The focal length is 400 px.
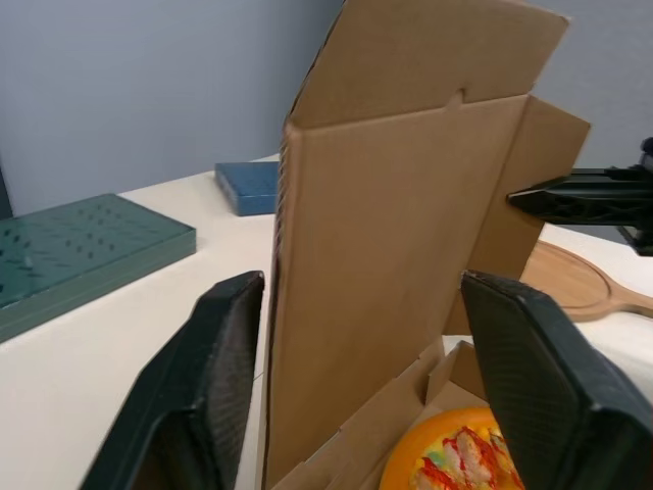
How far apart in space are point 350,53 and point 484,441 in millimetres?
241

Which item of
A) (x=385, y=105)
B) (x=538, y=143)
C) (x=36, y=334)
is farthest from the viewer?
(x=36, y=334)

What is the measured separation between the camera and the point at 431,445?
238 mm

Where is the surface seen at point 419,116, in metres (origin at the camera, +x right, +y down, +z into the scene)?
(0.029, -0.040, 0.128)

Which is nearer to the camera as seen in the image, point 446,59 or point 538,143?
point 446,59

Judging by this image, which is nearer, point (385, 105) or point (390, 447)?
point (385, 105)

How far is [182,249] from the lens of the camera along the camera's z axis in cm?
45.6

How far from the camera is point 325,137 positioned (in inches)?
3.66

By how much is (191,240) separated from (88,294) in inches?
4.88

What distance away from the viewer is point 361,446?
0.741ft

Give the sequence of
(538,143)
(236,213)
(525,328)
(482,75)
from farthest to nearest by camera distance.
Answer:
1. (236,213)
2. (538,143)
3. (482,75)
4. (525,328)

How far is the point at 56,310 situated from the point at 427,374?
1.034 ft

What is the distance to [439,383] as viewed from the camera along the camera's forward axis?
29.0 centimetres

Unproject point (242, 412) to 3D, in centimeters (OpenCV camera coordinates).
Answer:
(-1.7, 3.3, 7.9)

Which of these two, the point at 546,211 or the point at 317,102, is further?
the point at 546,211

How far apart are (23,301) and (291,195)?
0.339m

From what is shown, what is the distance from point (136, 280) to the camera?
1.357 ft

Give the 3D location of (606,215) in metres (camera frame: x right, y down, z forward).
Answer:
(0.161, -0.016, 0.232)

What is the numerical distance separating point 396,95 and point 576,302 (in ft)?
1.433

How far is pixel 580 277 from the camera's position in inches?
19.74

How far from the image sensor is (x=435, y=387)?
28.8cm

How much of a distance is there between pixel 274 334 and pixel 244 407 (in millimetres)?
26

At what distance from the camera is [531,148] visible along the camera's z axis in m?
0.225
